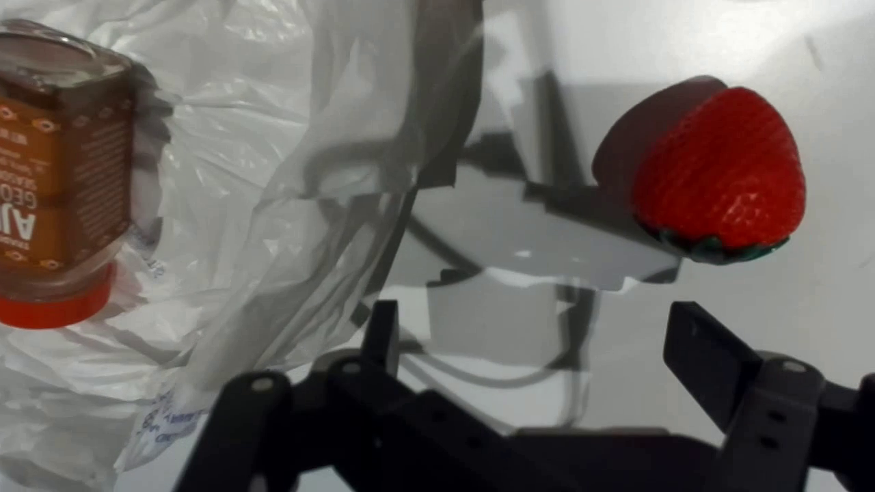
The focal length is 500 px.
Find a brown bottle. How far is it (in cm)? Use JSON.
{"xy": [65, 164], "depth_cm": 16.5}
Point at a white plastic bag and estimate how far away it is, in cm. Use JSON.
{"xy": [355, 102], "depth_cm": 13.6}
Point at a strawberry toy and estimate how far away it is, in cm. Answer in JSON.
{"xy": [729, 171], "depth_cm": 13.5}
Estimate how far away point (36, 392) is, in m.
0.21
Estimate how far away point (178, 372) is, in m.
0.22
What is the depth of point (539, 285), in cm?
20.5
